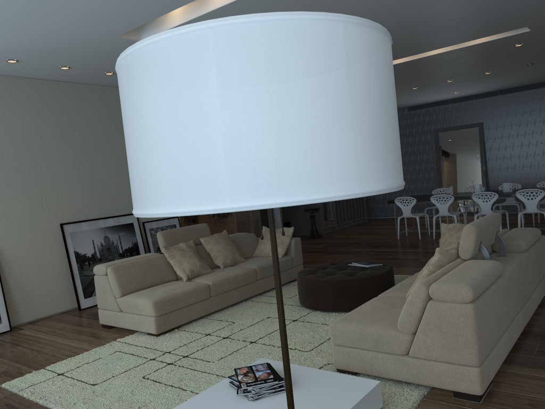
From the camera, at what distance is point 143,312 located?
463cm

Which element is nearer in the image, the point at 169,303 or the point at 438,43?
the point at 169,303

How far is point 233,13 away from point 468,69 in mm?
5524

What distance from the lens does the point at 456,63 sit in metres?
7.71

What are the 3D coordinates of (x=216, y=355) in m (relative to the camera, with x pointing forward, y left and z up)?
(3.90, 0.46, -1.25)

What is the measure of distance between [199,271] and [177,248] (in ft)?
1.23

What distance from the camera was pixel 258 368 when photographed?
2.92 m

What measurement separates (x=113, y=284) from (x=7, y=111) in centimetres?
260

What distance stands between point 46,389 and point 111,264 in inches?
66.1

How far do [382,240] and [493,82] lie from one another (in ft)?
14.2

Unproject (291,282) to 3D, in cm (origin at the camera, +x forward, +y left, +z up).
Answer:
(630, -26, -104)

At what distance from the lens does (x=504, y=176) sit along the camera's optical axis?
11.5 metres

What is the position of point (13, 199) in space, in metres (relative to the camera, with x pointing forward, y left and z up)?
(5.67, 3.12, 0.05)

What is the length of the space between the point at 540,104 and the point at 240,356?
1019 cm

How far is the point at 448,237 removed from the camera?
16.4ft

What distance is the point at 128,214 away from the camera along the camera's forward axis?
6894mm

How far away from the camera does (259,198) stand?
91 cm

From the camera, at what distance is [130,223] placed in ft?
22.6

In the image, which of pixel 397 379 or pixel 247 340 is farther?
pixel 247 340

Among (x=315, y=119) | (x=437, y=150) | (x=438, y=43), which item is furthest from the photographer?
(x=437, y=150)

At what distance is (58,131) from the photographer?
6.15 m

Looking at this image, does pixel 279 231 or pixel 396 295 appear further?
pixel 279 231

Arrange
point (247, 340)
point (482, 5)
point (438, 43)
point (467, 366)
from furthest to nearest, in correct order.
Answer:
point (438, 43), point (482, 5), point (247, 340), point (467, 366)
